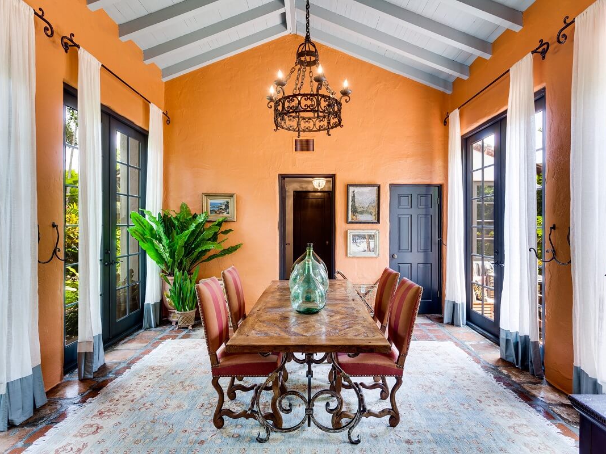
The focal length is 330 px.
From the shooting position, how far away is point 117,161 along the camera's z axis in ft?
12.4

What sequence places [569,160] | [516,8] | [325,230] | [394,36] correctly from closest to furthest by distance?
[569,160] < [516,8] < [394,36] < [325,230]

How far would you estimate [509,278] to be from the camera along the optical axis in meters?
3.17

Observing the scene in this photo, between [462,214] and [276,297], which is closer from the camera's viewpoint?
[276,297]

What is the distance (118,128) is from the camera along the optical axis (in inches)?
149

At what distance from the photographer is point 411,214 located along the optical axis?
16.3 ft

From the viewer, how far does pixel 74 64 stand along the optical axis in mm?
2904

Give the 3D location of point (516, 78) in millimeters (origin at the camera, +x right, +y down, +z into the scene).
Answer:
(1972, -1373, 3115)

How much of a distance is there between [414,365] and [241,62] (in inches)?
180

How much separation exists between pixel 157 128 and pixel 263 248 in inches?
86.1

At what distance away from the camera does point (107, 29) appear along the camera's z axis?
338cm

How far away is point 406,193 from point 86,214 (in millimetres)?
4015

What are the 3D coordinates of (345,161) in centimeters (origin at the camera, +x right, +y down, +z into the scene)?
(61, -96, 491)

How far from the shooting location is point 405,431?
2127mm

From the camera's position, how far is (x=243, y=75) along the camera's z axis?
4.91 m

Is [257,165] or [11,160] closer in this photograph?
[11,160]

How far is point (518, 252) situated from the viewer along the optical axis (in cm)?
310

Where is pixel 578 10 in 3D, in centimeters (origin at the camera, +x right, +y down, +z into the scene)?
(206, -162, 253)

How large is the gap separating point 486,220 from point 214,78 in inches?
165

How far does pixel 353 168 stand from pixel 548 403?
343cm

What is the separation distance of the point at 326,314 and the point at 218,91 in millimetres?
3929

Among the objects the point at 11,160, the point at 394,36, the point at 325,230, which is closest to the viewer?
the point at 11,160

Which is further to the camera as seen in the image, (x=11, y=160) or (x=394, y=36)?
(x=394, y=36)
